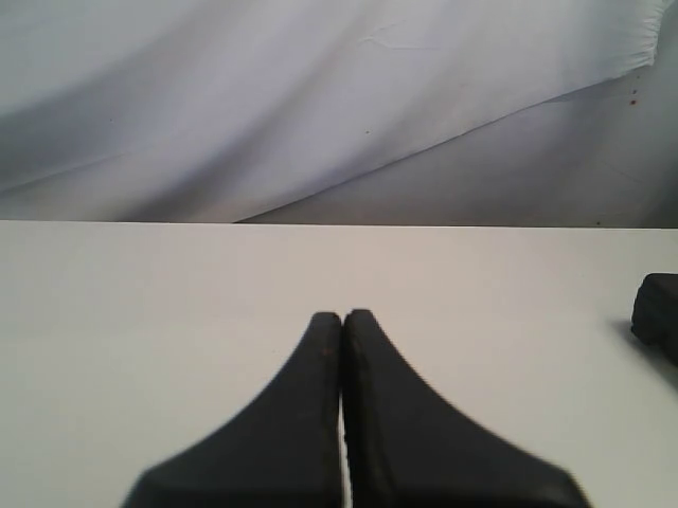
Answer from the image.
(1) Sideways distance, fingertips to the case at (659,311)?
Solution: 278 millimetres to the right
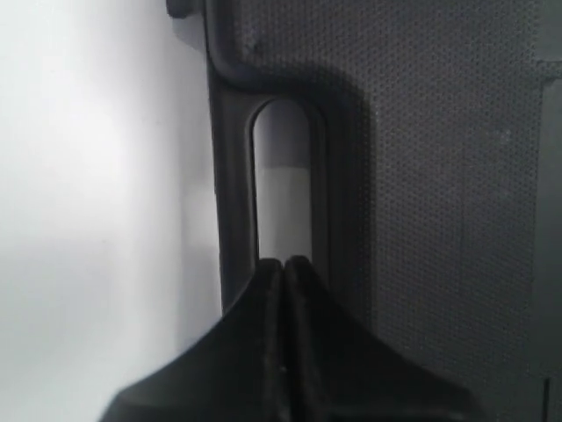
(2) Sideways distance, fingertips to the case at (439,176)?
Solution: 52 millimetres to the right
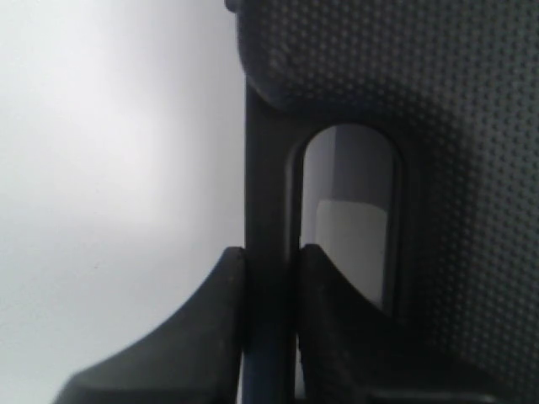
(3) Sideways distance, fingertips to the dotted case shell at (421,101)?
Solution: 28 millimetres to the right
